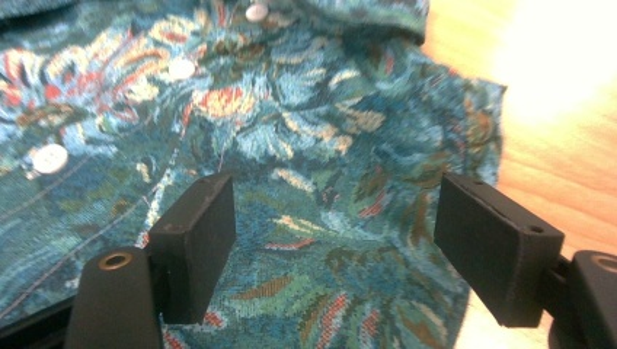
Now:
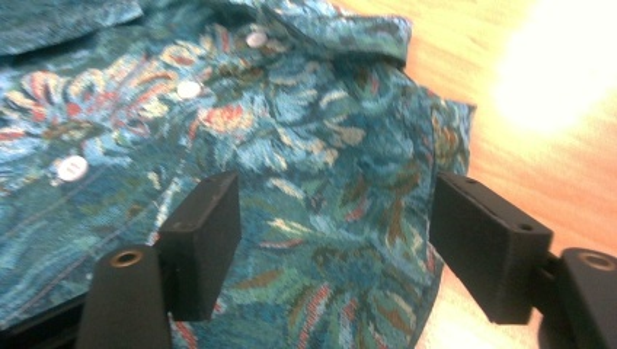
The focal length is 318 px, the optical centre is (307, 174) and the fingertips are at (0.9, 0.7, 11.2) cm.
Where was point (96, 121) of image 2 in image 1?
[78, 105]
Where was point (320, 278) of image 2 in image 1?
[336, 286]
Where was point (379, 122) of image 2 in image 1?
[401, 106]
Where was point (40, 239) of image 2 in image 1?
[12, 240]
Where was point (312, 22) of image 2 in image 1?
out of view
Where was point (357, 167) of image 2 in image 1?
[374, 157]
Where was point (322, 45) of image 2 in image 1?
[330, 18]
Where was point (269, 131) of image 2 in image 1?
[273, 116]
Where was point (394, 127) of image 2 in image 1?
[419, 111]
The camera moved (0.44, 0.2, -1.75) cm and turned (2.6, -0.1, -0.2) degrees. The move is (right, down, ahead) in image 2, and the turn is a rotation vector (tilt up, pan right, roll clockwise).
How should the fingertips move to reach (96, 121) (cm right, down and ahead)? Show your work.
Match in image 1: (78, 105)
Lens distortion: small
Without the rotation = (78, 105) rotated by (-2.6, 0.1, 0.2) degrees = (81, 119)
Disparity in x = 81 - 96 = -15 px
Pixels from centre = 81 - 307 = -226 px
Depth = (focal length * move right - pixels from centre * move ahead) / disparity = (318 * 0.44 - (-226) * (-1.75)) / (-15) = (139.92 - 395.5) / (-15) = -255.58 / (-15) = 17.0 cm
Right of the camera ≈ -11.4 cm
Down from the camera ≈ -2.9 cm
Offset = (right, down, depth) - fingertips = (-11.4, -2.9, 17.0) - (0.9, 0.7, 11.2) = (-12.3, -3.6, 5.8) cm
Would the fingertips close on that exact spot? no
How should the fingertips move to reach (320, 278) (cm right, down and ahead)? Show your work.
Match in image 1: (336, 286)
Lens distortion: small
Without the rotation = (336, 286) rotated by (-2.6, 0.1, 0.2) degrees = (337, 303)
Disparity in y = 303 - 278 = 25 px
Pixels from centre = 303 - 174 = 129 px
Depth = (focal length * move down - pixels from centre * move ahead) / disparity = (318 * 0.2 - 129 * (-1.75)) / 25 = (63.6 - (-225.75)) / 25 = 289.35 / 25 = 11.6 cm
Right of the camera = (x - centre x) * depth / focal length = (320 - 307) * 11.6 / 318 = 0.5 cm
Down from the camera = (y - centre y) * depth / focal length = (278 - 174) * 11.6 / 318 = 3.8 cm
Offset = (right, down, depth) - fingertips = (0.5, 3.8, 11.6) - (0.9, 0.7, 11.2) = (-0.4, 3.1, 0.4) cm
Would the fingertips close on that exact spot? no
